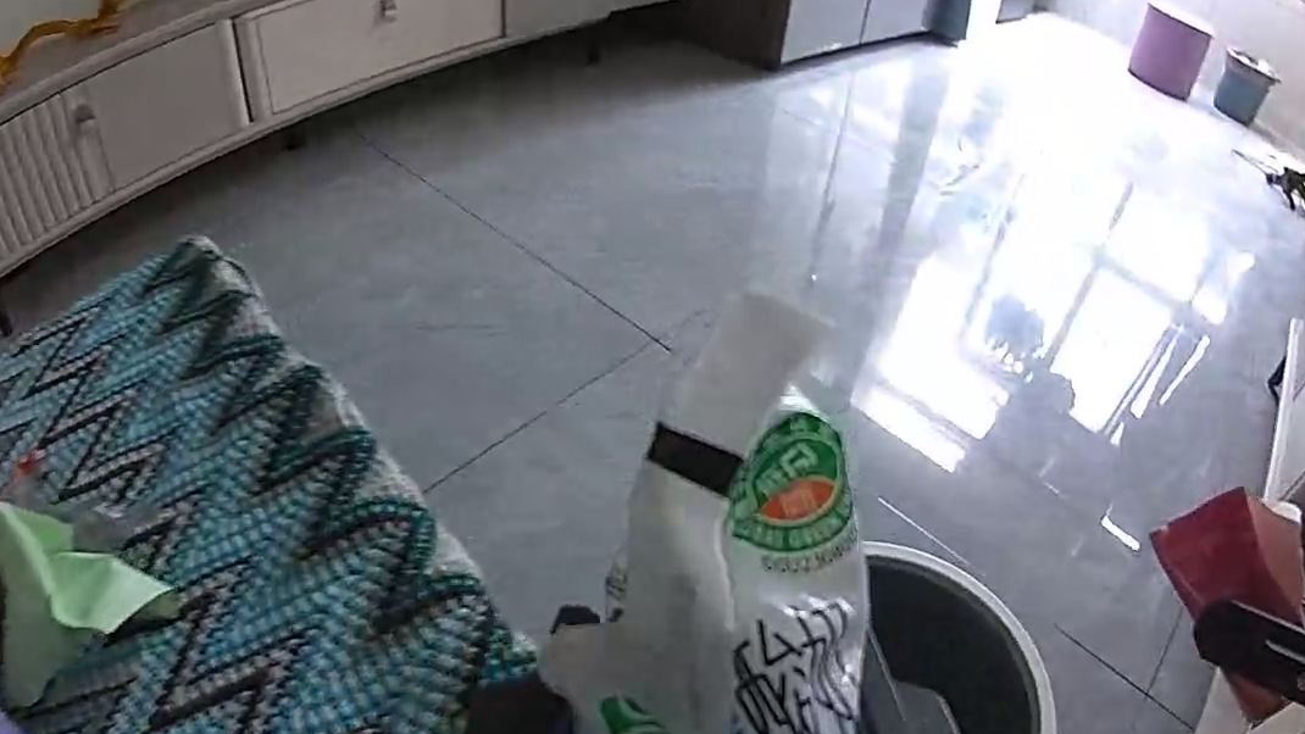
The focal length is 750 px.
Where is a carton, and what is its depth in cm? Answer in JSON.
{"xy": [1229, 573], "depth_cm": 17.4}
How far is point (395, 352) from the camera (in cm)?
97.6
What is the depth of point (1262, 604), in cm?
16.6
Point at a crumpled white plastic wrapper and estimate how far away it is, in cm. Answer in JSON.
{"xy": [748, 622], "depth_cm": 8.7}
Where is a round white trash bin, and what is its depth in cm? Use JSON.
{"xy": [979, 646], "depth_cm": 51.1}
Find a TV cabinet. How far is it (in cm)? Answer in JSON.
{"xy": [296, 49], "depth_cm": 112.5}
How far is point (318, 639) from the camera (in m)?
0.219
